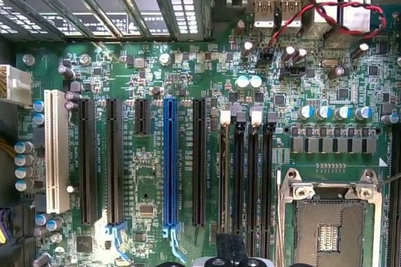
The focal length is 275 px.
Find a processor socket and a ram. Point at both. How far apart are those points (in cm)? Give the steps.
Processor socket: pixel (327, 232), depth ≈ 19.9 cm
Ram: pixel (238, 183), depth ≈ 19.7 cm
Difference across the image ≈ 7.5 cm
Depth difference = 19.9 - 19.7 = 0.2 cm
Straight-line distance = √(difference across the image² + depth difference²) = √(7.5² + 0.2²) = 7.5 cm
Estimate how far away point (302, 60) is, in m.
0.193
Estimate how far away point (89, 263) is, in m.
0.204
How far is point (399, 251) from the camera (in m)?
0.200
